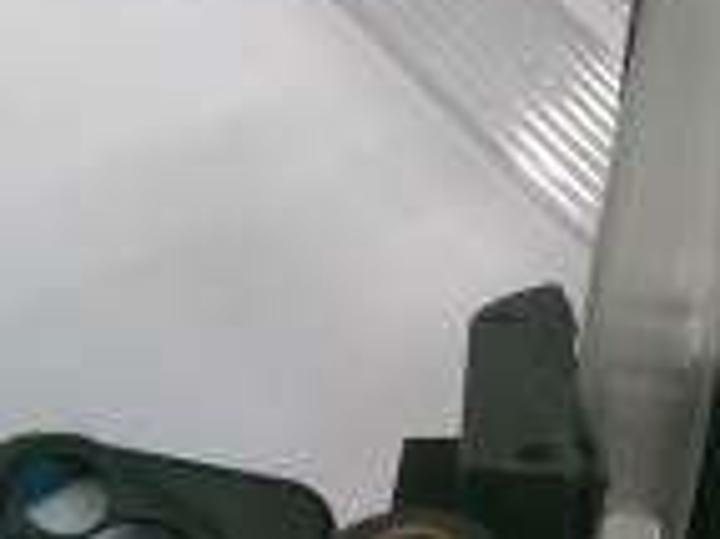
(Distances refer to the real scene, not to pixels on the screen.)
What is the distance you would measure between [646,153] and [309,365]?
0.203m

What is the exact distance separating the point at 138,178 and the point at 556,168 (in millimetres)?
140

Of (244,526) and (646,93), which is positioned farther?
(244,526)

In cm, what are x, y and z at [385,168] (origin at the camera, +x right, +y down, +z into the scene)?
(0.9, -3.0, 34.2)

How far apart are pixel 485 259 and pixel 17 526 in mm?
162

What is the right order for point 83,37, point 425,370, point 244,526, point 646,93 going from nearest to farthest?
point 646,93, point 244,526, point 425,370, point 83,37

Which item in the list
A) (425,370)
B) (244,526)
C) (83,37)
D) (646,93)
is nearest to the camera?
(646,93)

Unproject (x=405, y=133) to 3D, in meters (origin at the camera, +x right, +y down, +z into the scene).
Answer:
(0.016, -0.043, 0.355)

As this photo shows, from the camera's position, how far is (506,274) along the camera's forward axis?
33.2 cm

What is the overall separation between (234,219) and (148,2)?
8.3cm

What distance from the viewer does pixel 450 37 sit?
0.391m

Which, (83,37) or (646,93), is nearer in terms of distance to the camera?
(646,93)

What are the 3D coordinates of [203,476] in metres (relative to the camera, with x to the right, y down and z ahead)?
(-0.034, 0.046, 0.247)

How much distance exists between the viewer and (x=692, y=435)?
80 millimetres

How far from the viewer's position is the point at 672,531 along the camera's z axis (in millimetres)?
85

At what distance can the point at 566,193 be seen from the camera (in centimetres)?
36.3

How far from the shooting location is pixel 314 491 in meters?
0.255

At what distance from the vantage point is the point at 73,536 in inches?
8.97

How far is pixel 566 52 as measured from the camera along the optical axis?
1.346ft

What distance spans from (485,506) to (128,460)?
0.175m

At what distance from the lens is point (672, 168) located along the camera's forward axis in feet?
0.296

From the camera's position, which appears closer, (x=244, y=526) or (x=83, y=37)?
(x=244, y=526)

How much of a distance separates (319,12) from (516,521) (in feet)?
1.038
